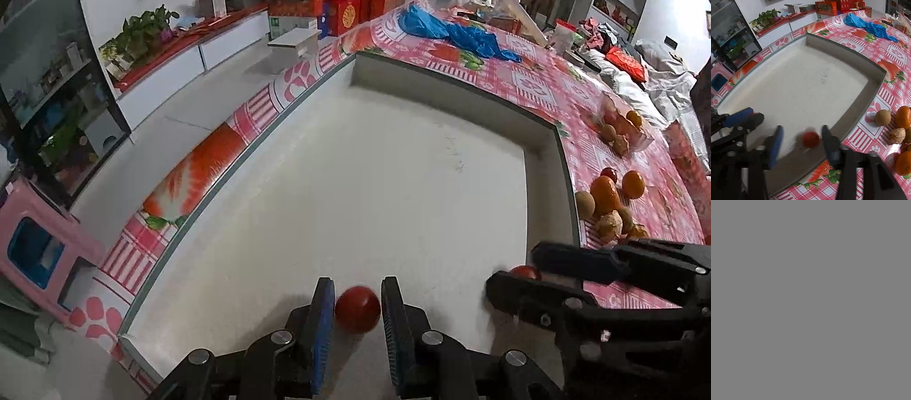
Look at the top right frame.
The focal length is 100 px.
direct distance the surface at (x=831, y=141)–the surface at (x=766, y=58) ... 208mm
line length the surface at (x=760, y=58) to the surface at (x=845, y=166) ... 259mm
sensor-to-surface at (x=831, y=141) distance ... 88mm
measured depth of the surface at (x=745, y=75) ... 184mm
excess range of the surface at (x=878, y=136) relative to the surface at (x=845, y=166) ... 71mm
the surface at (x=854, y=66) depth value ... 190mm
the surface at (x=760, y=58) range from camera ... 212mm
